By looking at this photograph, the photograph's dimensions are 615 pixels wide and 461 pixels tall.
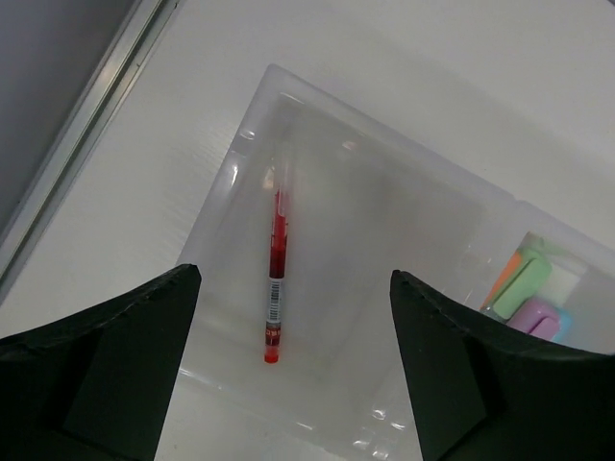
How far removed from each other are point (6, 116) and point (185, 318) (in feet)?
0.555

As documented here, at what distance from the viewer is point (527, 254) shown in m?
0.239

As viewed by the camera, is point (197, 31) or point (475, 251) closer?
point (475, 251)

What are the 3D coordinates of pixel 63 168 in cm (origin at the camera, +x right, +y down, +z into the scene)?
(-15.5, -4.2, 23.8)

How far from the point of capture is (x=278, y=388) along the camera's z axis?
10.24 inches

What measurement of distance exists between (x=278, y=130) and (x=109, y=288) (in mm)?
151

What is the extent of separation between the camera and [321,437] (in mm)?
268

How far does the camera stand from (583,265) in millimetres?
237

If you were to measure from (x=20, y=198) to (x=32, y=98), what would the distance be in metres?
0.070

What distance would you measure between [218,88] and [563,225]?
0.195m

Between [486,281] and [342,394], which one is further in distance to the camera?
[342,394]

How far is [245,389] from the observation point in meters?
0.260

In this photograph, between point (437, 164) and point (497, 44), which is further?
point (497, 44)

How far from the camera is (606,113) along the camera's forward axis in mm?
231

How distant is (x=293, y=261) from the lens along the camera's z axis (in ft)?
0.795

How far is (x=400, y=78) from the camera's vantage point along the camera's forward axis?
22.5cm

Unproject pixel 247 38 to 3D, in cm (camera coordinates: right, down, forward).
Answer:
(-3.5, -11.4, 22.0)

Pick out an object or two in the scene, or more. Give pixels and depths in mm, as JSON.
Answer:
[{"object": "red pen", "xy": [276, 279], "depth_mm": 242}]
